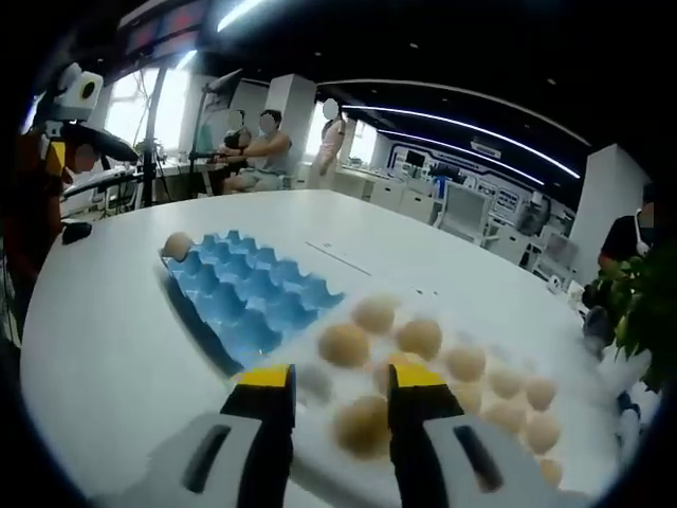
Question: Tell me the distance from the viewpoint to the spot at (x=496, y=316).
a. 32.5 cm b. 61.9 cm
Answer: a.

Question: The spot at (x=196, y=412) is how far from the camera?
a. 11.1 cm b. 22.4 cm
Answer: a.

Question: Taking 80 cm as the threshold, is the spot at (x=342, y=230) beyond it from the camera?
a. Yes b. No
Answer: b.

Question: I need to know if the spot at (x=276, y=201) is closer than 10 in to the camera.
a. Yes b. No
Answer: b.

